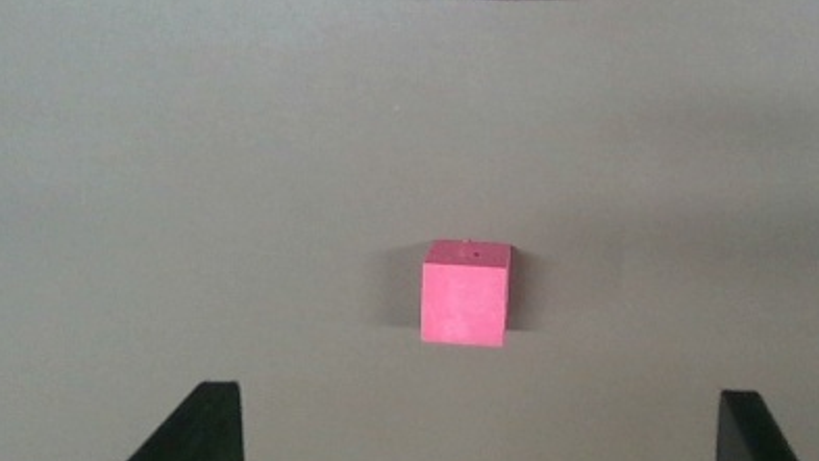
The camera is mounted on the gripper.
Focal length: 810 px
From the fingertips, how far forward (along the gripper axis) is the pinkish-red block? Answer in a sentence.
Projected onto the approach axis, the distance from the fingertips to the pinkish-red block comes to 15.9 inches.
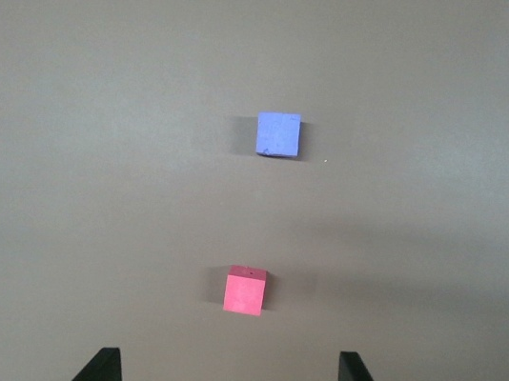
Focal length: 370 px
From the fingertips, how far forward (along the gripper axis) is the pinkish-red block? Answer in a sentence.
Projected onto the approach axis, the distance from the fingertips to the pinkish-red block comes to 16.1 inches.
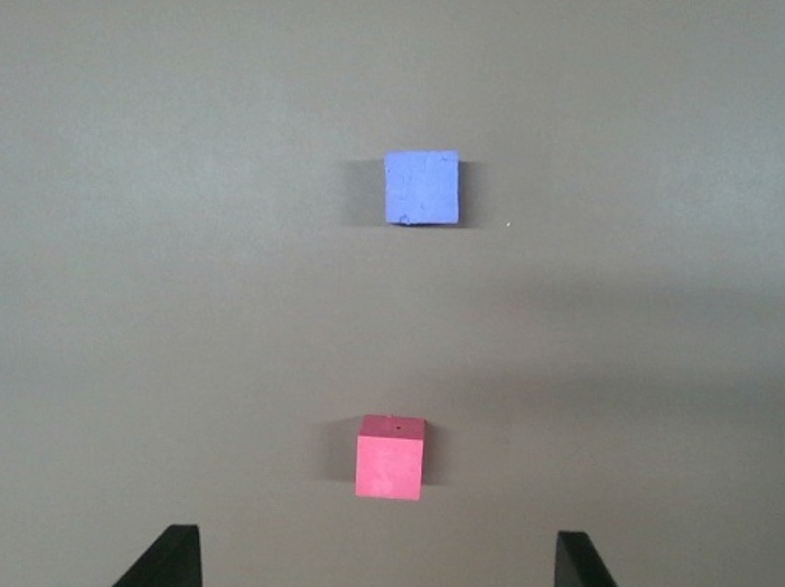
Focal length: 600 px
From the fingertips, how far forward (along the gripper axis) is the pinkish-red block? Answer in a sentence.
Projected onto the approach axis, the distance from the fingertips to the pinkish-red block comes to 14.9 inches.
